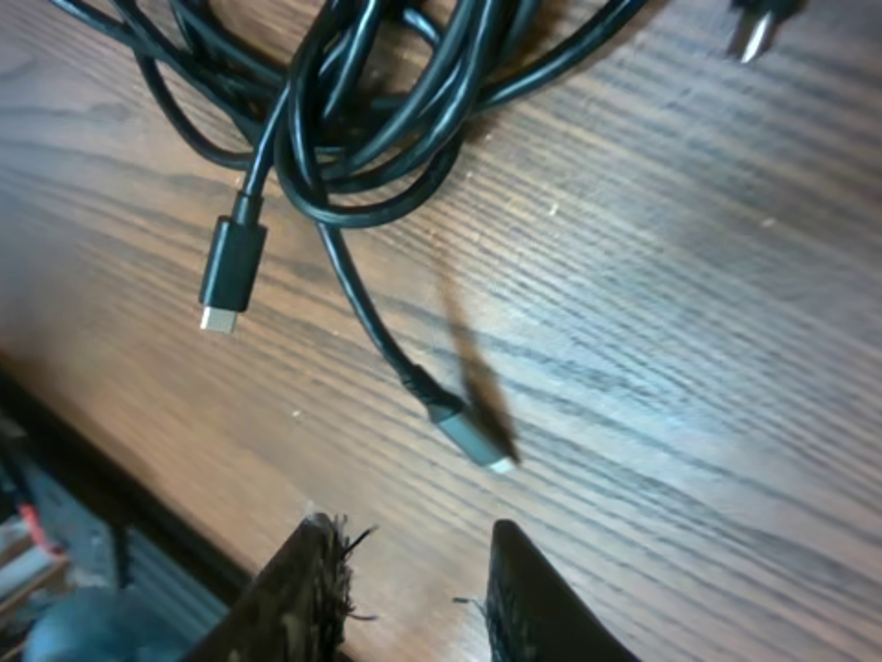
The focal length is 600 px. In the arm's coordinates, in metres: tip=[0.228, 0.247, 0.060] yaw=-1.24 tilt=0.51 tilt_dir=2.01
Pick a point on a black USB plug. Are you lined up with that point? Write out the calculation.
Black USB plug: at (237, 238)
Where the gripper would land: (559, 355)
Offset right in the picture ~ -0.065 m
Offset up in the picture ~ 0.031 m
Picture right, in the arm's axes = (cos(yaw), sin(yaw)) = (cos(-1.24), sin(-1.24)) = (0.325, -0.946)
Picture up, in the arm's axes = (-sin(yaw), cos(yaw)) = (0.946, 0.325)
Move = offset right * picture right + offset up * picture up = -0.065 * (0.325, -0.946) + 0.031 * (0.946, 0.325) = (0.008, 0.072) m
Target = tip + move = (0.228, 0.247) + (0.008, 0.072) = (0.236, 0.319) m
Distance to move = sqrt(0.008**2 + 0.072**2) = 0.072 m
Lined up (within 0.02 m)? 0.072 >= 0.02, so no
